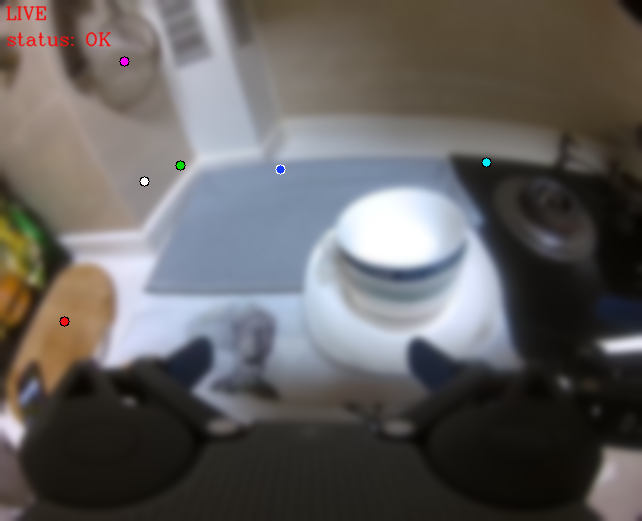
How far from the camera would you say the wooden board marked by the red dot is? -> 41.1 centimeters.
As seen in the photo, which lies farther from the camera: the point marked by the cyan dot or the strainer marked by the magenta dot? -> The point marked by the cyan dot.
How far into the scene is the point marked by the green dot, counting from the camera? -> 53.8 centimeters.
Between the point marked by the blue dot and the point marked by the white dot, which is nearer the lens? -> The point marked by the white dot.
